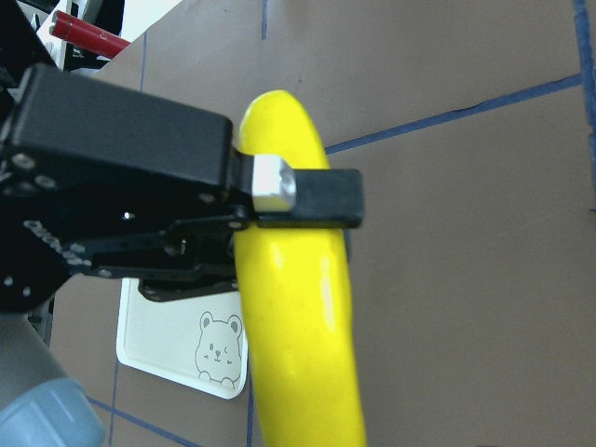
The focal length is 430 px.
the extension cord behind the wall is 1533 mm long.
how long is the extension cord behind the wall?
the extension cord is 1533 mm long.

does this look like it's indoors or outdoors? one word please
indoors

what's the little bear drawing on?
the bear drawing is on a white tray-like thing.

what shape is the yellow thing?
it's long and narrow with a rounded end.

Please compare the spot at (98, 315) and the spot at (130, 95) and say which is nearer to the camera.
spot at (130, 95)

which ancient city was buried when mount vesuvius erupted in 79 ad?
pompeii

